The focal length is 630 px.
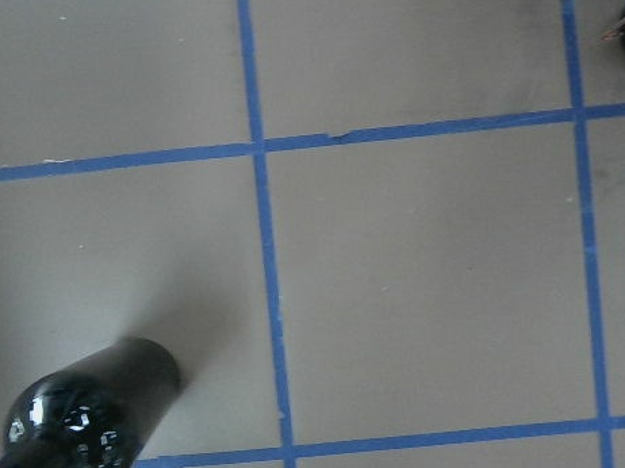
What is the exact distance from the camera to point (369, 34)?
1.579 ft

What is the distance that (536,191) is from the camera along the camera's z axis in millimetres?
485

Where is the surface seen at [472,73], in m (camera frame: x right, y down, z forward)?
(0.120, -0.121, 0.484)

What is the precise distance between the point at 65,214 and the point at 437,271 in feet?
0.949

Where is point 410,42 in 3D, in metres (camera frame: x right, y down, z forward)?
(0.074, -0.144, 0.482)

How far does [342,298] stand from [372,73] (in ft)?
0.564

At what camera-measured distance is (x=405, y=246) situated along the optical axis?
482mm

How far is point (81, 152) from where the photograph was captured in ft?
1.556

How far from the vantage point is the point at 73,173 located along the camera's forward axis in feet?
1.556

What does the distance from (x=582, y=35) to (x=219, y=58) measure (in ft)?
0.897

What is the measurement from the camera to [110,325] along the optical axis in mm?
475

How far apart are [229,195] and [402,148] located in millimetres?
137

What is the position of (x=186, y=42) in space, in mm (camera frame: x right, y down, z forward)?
(-96, -145, 477)

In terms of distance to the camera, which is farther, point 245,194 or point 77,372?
point 245,194

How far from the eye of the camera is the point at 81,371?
1.141 feet

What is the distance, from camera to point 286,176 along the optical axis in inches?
18.87

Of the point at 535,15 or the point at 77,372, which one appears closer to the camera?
the point at 77,372

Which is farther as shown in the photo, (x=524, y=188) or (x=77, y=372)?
(x=524, y=188)

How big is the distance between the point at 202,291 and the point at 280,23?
21.2 centimetres

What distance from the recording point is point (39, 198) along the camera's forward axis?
1.553 feet

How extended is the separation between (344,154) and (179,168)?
0.126m
